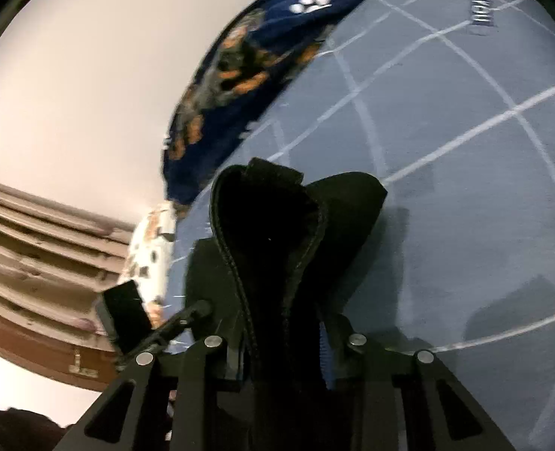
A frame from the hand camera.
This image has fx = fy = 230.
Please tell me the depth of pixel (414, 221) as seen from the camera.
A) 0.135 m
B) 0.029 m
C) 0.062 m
A) 0.135 m
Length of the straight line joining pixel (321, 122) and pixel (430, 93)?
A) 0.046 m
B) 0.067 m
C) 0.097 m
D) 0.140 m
D) 0.140 m
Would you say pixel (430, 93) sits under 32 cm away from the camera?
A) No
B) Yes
B) Yes
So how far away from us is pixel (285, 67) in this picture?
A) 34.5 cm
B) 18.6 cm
A) 34.5 cm
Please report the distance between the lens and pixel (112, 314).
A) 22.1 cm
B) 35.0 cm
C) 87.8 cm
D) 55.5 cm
A) 22.1 cm
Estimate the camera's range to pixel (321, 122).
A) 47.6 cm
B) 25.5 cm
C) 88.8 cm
B) 25.5 cm
